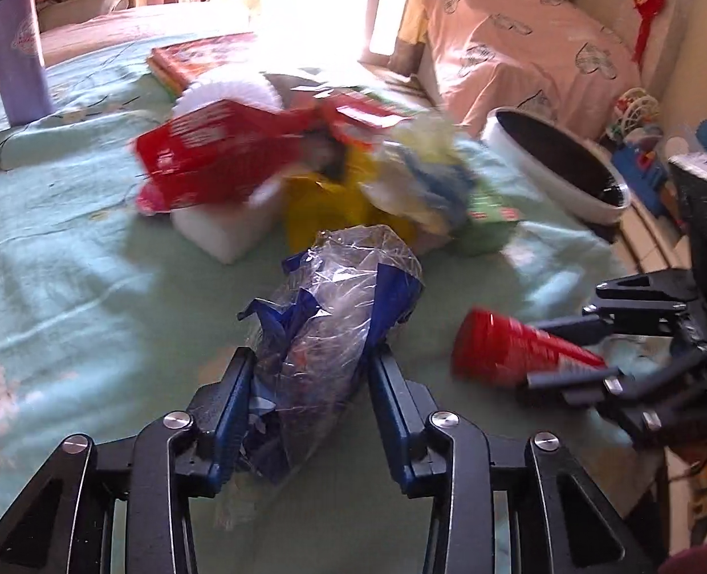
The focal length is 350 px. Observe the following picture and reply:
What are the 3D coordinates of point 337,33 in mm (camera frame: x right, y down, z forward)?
(-69, -2097, 2378)

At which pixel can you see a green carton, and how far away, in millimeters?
[486,222], 208 millimeters

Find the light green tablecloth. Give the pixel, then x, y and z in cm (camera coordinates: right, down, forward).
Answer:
[41, 290], at (-17.6, 0.5, 14.3)

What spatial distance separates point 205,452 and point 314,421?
41 millimetres

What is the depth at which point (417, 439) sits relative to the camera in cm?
7.8

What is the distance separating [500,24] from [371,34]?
1.03m

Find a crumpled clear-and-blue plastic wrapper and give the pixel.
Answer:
(332, 324)

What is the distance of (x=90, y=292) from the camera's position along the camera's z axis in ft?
0.50

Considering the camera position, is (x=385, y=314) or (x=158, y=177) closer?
(x=385, y=314)

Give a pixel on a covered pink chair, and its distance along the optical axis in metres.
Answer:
(515, 45), 1.100 metres

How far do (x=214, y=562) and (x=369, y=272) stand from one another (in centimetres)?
12.7

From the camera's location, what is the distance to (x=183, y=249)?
7.25 inches

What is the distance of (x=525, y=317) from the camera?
201 mm

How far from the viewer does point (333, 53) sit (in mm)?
2053

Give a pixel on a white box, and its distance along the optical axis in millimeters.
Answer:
(230,228), 166 millimeters

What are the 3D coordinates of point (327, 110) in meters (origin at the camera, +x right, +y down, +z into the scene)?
(-0.014, -0.111, 0.202)

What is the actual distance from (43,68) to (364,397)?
0.44 metres

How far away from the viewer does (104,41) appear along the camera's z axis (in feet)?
2.60

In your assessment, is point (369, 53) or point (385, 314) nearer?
point (385, 314)

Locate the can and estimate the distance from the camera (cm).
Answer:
(515, 353), 15.4 cm

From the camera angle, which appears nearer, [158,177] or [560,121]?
[158,177]

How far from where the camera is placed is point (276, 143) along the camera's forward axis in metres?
0.14

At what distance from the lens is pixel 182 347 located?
15.0 cm
